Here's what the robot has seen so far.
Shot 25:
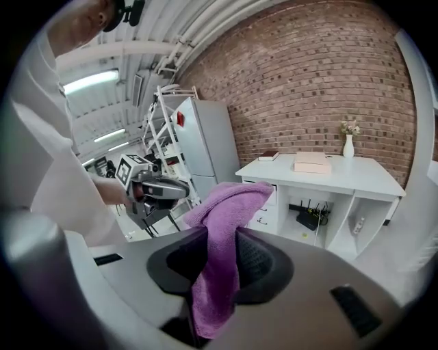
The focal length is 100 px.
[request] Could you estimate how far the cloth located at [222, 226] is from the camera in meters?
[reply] Approximately 0.097 meters.
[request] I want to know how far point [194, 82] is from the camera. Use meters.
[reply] Approximately 1.217 meters.
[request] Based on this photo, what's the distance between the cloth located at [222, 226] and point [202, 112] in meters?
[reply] Approximately 1.150 meters.
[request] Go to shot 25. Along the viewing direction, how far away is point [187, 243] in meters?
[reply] Approximately 0.073 meters.
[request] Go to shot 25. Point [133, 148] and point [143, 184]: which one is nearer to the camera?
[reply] Point [143, 184].
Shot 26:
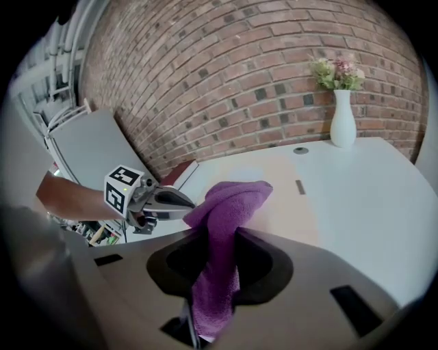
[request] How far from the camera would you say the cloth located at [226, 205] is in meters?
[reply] Approximately 0.101 meters.
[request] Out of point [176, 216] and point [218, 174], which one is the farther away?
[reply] Point [218, 174].
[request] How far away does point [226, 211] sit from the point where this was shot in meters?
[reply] Approximately 0.098 meters.
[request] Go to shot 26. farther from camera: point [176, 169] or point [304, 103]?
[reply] Point [176, 169].
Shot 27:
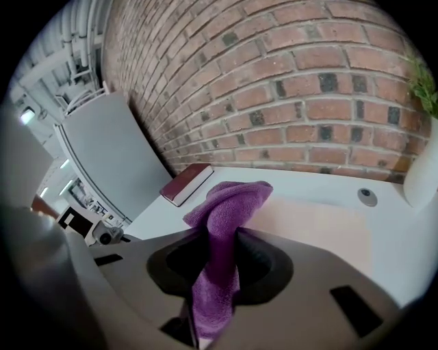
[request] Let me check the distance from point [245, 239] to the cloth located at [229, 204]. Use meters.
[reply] Approximately 0.036 meters.
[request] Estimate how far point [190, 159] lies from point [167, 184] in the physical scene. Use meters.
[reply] Approximately 0.237 meters.
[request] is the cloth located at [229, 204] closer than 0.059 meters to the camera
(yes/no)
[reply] No.
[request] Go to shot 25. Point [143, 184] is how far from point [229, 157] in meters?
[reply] Approximately 1.158 meters.
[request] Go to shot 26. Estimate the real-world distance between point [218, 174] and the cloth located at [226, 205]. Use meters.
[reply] Approximately 0.349 meters.
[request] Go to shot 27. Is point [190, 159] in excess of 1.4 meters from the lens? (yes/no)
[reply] No.
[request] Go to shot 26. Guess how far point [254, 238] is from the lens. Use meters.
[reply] Approximately 0.076 meters.
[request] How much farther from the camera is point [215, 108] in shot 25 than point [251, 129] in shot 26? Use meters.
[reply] 0.630 meters.
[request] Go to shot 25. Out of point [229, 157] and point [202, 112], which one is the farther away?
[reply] Point [229, 157].
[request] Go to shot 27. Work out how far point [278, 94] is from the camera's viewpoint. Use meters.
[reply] Approximately 0.191 meters.
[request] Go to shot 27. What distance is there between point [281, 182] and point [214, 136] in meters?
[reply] Approximately 0.297 meters.
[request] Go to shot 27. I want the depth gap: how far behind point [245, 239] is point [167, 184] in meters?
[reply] Approximately 0.370 meters.
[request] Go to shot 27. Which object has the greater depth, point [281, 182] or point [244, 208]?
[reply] Point [281, 182].
